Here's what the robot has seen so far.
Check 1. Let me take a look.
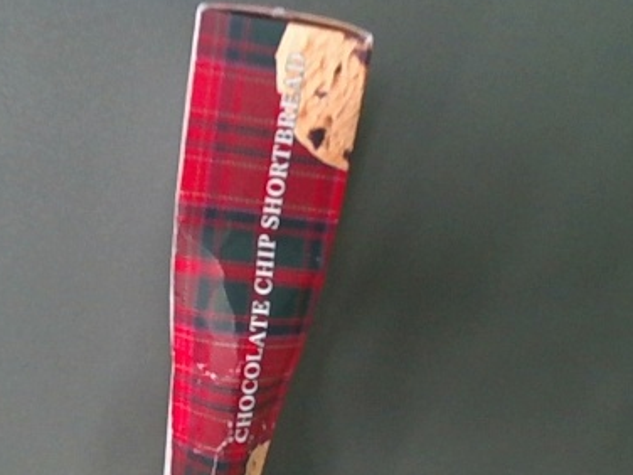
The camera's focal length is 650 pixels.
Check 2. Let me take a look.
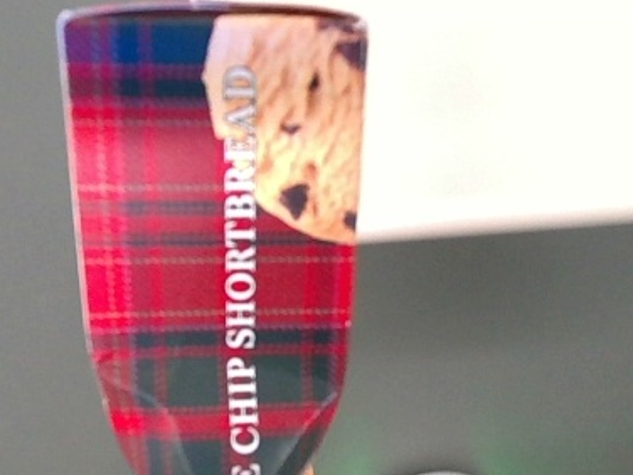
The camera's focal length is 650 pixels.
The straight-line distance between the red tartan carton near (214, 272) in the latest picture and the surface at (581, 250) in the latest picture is 56.6 centimeters.
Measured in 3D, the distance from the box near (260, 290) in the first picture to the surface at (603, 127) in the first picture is 17.4 centimeters.
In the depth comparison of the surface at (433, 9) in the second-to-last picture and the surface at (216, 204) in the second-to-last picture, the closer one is the surface at (216, 204) in the second-to-last picture.
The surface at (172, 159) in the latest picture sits 9.1 centimeters from the camera.
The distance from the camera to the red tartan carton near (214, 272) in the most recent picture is 9.4 centimeters.
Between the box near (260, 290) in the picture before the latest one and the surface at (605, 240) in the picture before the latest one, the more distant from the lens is the surface at (605, 240) in the picture before the latest one.
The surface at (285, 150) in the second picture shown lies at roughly 9.3 centimeters from the camera.
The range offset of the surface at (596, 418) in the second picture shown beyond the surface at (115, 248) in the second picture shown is 61.4 centimeters.
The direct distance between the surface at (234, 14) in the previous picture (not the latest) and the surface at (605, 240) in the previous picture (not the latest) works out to 19.9 centimeters.
